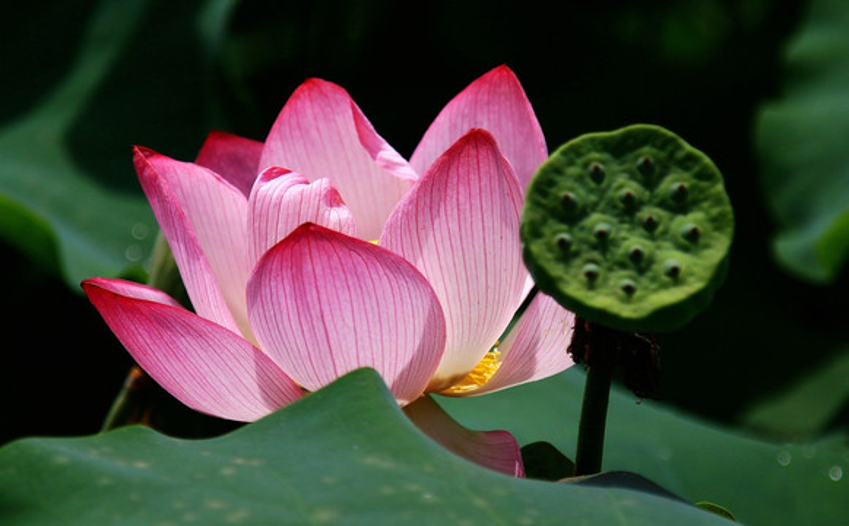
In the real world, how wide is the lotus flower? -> It's about 19 cm across.
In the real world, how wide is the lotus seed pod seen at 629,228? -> It's about 8 cm across.
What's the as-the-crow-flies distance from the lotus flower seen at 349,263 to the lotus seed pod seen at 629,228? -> I get 13 cm.
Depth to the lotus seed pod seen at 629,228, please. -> 57 cm from the camera.
